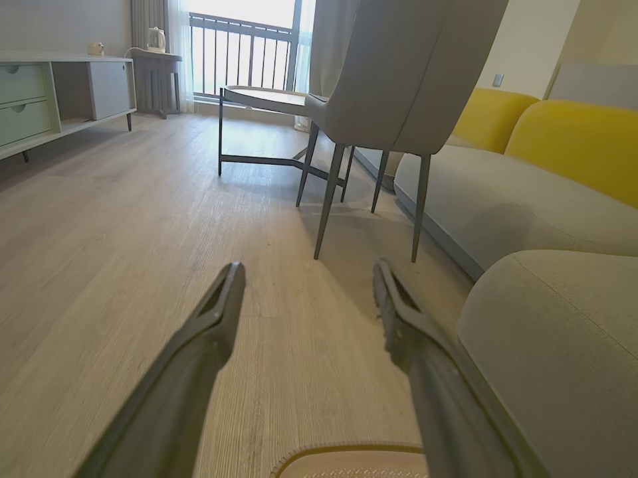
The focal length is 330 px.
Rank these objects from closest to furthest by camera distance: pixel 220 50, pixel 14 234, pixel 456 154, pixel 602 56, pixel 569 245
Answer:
pixel 569 245 < pixel 14 234 < pixel 456 154 < pixel 602 56 < pixel 220 50

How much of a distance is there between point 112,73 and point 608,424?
8.579 feet

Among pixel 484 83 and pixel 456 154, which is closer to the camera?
pixel 456 154

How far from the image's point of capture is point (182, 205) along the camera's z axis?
1.404 m

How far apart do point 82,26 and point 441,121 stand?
2676 millimetres

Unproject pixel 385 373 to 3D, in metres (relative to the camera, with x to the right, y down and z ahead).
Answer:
(0.153, 0.311, 0.759)

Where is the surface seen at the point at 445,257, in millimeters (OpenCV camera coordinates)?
(509, 75, 1309)

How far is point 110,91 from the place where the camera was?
6.361 feet

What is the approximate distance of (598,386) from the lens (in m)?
0.435

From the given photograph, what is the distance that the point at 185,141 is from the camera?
7.674 ft

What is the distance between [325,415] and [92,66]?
211.0 cm

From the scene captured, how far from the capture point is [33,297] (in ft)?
2.649

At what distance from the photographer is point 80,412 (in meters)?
0.578

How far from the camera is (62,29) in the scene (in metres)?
1.985

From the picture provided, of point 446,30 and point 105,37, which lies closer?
point 446,30

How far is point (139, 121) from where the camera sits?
270.8cm

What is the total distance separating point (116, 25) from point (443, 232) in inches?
126.87

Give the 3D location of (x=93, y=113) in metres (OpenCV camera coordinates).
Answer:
(-1.295, -0.719, 1.793)

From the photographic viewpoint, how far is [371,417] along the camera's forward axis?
0.656m

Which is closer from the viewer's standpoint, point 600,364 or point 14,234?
point 600,364

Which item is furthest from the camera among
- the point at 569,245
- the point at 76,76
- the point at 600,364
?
the point at 76,76

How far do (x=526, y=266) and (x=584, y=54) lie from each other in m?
2.177

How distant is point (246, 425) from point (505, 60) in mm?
2824
